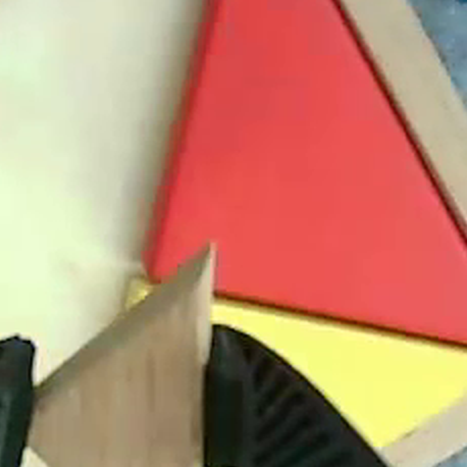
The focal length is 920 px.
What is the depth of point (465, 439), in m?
0.165
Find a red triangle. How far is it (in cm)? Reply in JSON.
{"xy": [306, 166], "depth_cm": 15.2}
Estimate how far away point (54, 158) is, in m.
0.155
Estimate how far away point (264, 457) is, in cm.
9.8
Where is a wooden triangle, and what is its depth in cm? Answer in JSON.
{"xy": [131, 421], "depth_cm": 11.3}
